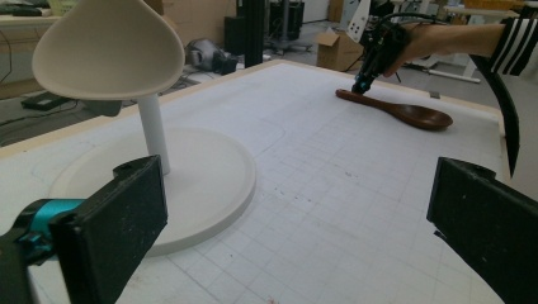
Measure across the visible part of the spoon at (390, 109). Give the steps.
Physical size ≈ 20.3 cm
Endpoints: (337, 96), (451, 125)
Size in the image = sqrt((451 - 337)^2 + (125 - 96)^2) = 118 px
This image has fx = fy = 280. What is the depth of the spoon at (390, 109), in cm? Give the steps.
Depth = focal length * physical size / size in the image = 280 * 20.3 / 118 = 48.2 cm
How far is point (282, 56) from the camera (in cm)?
335.2
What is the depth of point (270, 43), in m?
3.71
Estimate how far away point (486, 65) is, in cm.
42.6
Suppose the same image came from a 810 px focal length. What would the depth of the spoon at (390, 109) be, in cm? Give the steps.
Depth = focal length * physical size / size in the image = 810 * 20.3 / 118 = 139.3 cm
